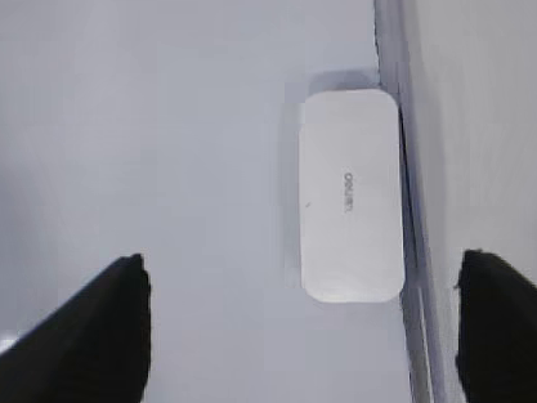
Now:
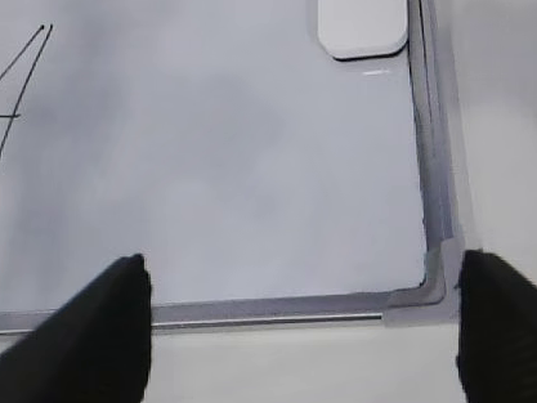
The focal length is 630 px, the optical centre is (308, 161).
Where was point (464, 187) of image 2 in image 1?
out of view
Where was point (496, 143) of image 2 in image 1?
out of view
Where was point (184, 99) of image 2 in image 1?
hidden
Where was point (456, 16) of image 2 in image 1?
[453, 244]
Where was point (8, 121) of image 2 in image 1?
out of view
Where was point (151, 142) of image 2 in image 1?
hidden
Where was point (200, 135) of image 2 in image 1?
[166, 379]
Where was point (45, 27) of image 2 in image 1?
out of view
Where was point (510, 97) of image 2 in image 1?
hidden
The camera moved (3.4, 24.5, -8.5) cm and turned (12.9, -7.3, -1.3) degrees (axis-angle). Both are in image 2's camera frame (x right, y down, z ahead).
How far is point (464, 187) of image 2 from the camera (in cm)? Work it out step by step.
In image 1: out of view, so can't triangulate
Depth by eye ≈ 40.0 cm
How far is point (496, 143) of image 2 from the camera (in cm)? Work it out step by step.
In image 1: out of view, so can't triangulate
Depth by eye ≈ 40.6 cm
